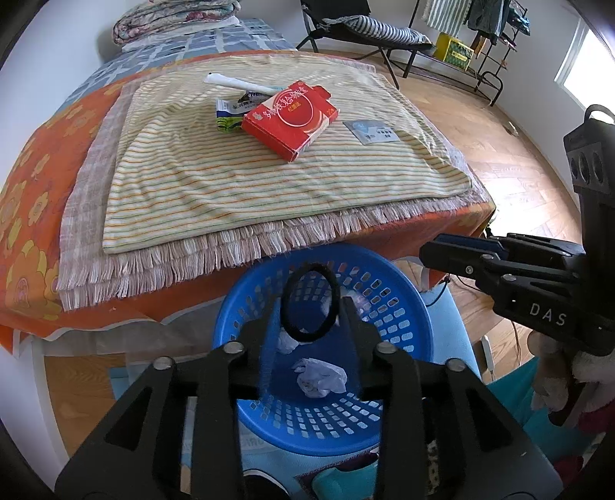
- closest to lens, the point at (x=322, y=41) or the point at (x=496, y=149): the point at (x=496, y=149)
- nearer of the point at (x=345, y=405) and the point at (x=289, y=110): the point at (x=289, y=110)
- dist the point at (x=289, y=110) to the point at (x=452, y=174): 26.9 centimeters
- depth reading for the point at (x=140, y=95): 31.1 centimeters
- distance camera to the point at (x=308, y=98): 29.0 centimeters
